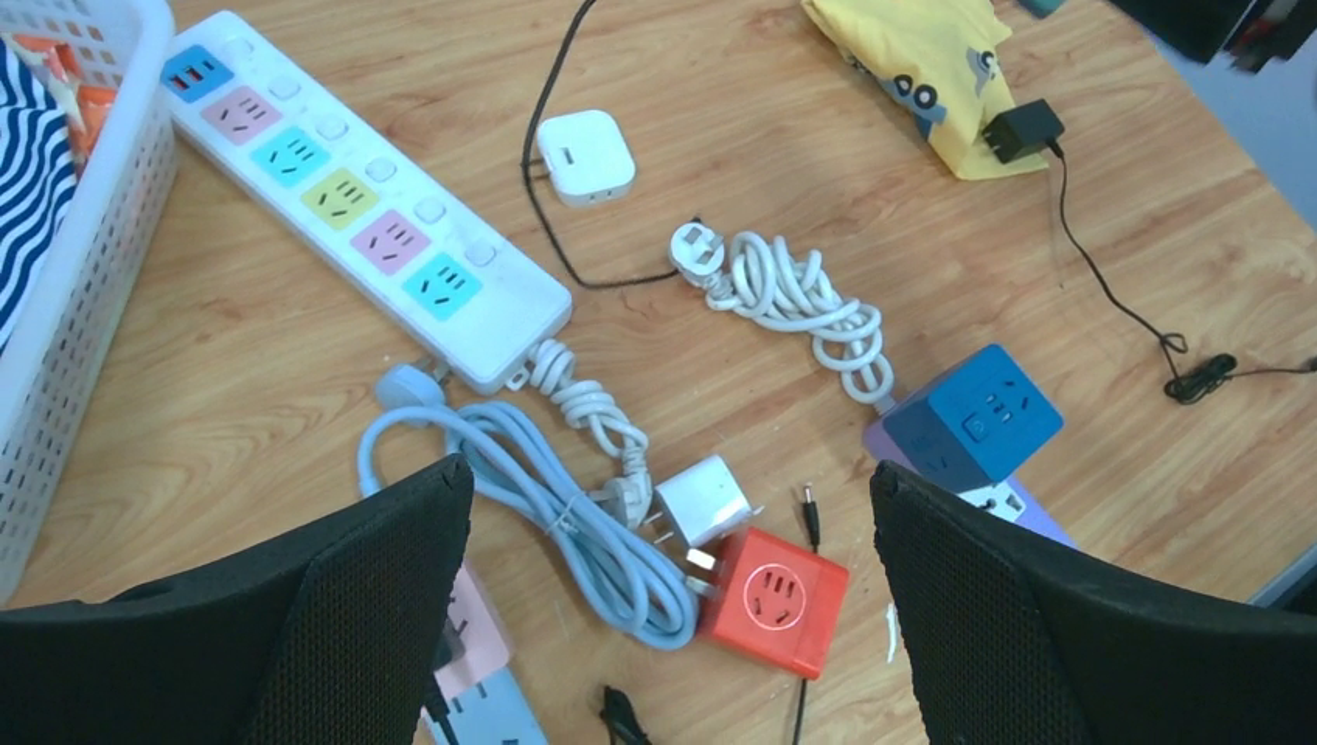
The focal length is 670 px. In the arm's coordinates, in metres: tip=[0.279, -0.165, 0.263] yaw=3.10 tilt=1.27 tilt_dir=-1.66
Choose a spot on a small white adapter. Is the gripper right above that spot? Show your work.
Small white adapter: pixel (707, 500)
Where the gripper would land: (600, 576)
Offset right in the image ≈ 0.057 m
Offset up in the image ≈ 0.041 m
Image right, in the arm's axes = (cos(yaw), sin(yaw)) = (cos(3.10), sin(3.10)) = (-0.999, 0.042)
Image up, in the arm's axes = (-sin(yaw), cos(yaw)) = (-0.042, -0.999)
Move = offset right × image right + offset up × image up = 0.057 × (-0.999, 0.042) + 0.041 × (-0.042, -0.999) = (-0.059, -0.039) m
New position = tip + move = (0.279, -0.165) + (-0.059, -0.039) = (0.220, -0.204) m
Distance to move = √((-0.059)² + (-0.039)²) = 0.071 m
Lined up (within 0.02 m)? 0.071 ≥ 0.02, so no
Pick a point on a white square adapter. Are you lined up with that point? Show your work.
White square adapter: pixel (587, 155)
Where the gripper would land: (600, 576)
Offset right in the image ≈ -0.025 m
Offset up in the image ≈ 0.274 m
Image right, in the arm's axes = (cos(yaw), sin(yaw)) = (cos(3.10), sin(3.10)) = (-0.999, 0.042)
Image up, in the arm's axes = (-sin(yaw), cos(yaw)) = (-0.042, -0.999)
Move = offset right × image right + offset up × image up = -0.025 × (-0.999, 0.042) + 0.274 × (-0.042, -0.999) = (0.013, -0.275) m
New position = tip + move = (0.279, -0.165) + (0.013, -0.275) = (0.292, -0.440) m
Distance to move = √(0.013² + (-0.275)²) = 0.275 m
Lined up (within 0.02 m)? 0.275 ≥ 0.02, so no
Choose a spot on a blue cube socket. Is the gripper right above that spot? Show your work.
Blue cube socket: pixel (976, 416)
Where the gripper would land: (600, 576)
Offset right in the image ≈ 0.190 m
Offset up in the image ≈ 0.080 m
Image right, in the arm's axes = (cos(yaw), sin(yaw)) = (cos(3.10), sin(3.10)) = (-0.999, 0.042)
Image up, in the arm's axes = (-sin(yaw), cos(yaw)) = (-0.042, -0.999)
Move = offset right × image right + offset up × image up = 0.190 × (-0.999, 0.042) + 0.080 × (-0.042, -0.999) = (-0.193, -0.072) m
New position = tip + move = (0.279, -0.165) + (-0.193, -0.072) = (0.086, -0.237) m
Distance to move = √((-0.193)² + (-0.072)²) = 0.206 m
Lined up (within 0.02 m)? 0.206 ≥ 0.02, so no
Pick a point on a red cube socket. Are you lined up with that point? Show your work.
Red cube socket: pixel (777, 598)
Where the gripper would land: (600, 576)
Offset right in the image ≈ 0.087 m
Offset up in the image ≈ -0.012 m
Image right, in the arm's axes = (cos(yaw), sin(yaw)) = (cos(3.10), sin(3.10)) = (-0.999, 0.042)
Image up, in the arm's axes = (-sin(yaw), cos(yaw)) = (-0.042, -0.999)
Move = offset right × image right + offset up × image up = 0.087 × (-0.999, 0.042) + (-0.012) × (-0.042, -0.999) = (-0.086, 0.016) m
New position = tip + move = (0.279, -0.165) + (-0.086, 0.016) = (0.193, -0.149) m
Distance to move = √((-0.086)² + 0.016²) = 0.087 m
Lined up (within 0.02 m)? 0.087 ≥ 0.02, so no
